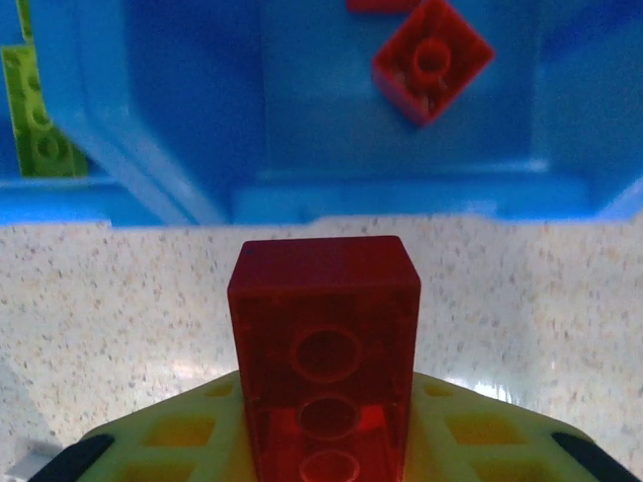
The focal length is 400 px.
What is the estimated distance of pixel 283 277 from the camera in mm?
66

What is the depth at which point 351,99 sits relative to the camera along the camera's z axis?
187 millimetres

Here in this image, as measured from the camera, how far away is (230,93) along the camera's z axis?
150 millimetres

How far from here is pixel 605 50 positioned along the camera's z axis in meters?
0.119

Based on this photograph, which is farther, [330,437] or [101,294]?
[101,294]

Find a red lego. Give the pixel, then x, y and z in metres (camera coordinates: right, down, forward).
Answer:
[432, 61], at (0.041, -0.066, 0.145)

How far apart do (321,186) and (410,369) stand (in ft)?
0.286

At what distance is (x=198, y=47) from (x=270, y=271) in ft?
0.299

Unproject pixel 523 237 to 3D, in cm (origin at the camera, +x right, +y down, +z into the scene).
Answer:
(9.8, -0.2, 19.2)

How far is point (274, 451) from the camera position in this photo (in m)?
0.076

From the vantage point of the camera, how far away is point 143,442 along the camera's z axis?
0.202ft

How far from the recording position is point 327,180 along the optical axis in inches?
5.80

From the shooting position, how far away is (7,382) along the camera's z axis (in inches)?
9.84

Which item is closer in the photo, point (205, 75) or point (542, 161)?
point (205, 75)

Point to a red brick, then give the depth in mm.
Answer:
[324,343], 68 mm

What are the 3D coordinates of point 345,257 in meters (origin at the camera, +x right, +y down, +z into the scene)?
(0.004, 0.003, 0.072)

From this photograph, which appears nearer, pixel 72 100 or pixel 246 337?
pixel 246 337

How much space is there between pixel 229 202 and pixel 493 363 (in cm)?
15.8

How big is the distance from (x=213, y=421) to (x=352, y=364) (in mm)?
26
